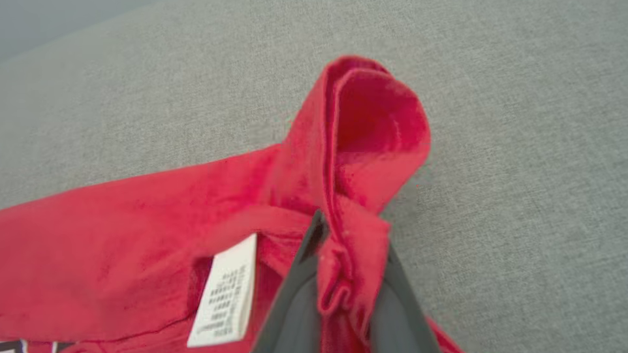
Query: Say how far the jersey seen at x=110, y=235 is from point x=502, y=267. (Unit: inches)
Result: around 7.7in
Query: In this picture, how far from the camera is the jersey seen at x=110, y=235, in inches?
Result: around 6.9in
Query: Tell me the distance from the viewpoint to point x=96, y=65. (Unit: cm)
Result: around 29.6cm
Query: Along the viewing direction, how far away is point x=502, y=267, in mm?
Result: around 138mm
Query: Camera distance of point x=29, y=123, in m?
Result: around 0.273m
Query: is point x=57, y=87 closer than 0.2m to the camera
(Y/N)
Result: N
